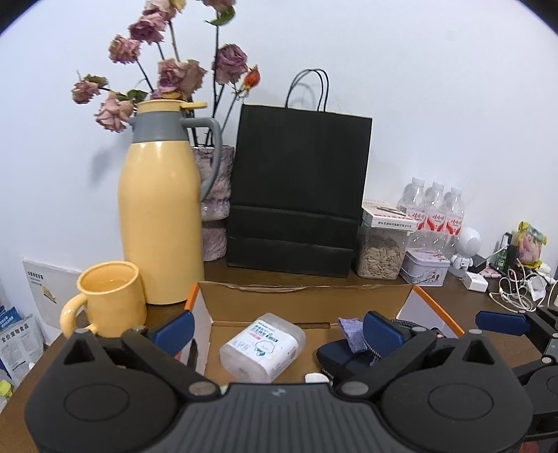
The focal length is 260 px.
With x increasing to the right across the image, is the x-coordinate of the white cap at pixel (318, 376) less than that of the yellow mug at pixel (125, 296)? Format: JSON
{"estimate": "no"}

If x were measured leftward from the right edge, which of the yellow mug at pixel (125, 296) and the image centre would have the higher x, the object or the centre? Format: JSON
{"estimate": "the object"}

